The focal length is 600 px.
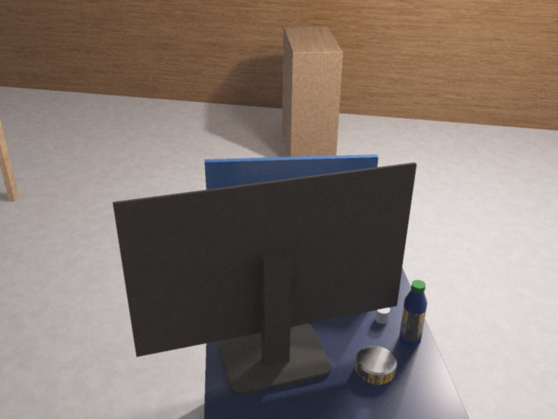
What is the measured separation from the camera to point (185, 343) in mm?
1207

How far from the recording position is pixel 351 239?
119.6 cm

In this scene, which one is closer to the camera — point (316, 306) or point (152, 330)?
point (152, 330)

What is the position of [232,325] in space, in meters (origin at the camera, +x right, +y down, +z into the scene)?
(-0.094, 0.235, 1.218)

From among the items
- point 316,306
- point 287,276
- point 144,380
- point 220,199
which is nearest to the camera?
point 220,199

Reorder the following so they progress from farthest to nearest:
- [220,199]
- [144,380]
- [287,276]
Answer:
1. [144,380]
2. [287,276]
3. [220,199]

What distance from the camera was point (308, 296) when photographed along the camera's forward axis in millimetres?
1239

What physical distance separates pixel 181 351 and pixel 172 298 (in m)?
1.492

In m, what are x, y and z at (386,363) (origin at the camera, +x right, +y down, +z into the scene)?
(0.222, 0.319, 1.243)

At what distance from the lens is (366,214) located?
1.176 meters

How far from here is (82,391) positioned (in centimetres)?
236.0

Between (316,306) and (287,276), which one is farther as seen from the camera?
(316,306)

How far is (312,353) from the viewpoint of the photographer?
4.267 feet

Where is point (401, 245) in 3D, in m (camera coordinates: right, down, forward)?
(0.254, 0.075, 1.243)

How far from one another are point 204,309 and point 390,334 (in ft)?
1.492

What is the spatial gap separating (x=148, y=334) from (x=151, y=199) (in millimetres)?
301

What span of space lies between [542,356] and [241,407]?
5.989 feet

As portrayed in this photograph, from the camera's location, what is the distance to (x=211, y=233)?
3.590ft

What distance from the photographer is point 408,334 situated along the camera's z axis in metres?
1.321

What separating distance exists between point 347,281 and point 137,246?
1.455 ft

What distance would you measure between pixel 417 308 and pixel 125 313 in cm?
181.1

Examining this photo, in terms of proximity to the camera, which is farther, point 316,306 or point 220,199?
point 316,306

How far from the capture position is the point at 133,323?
114.5cm
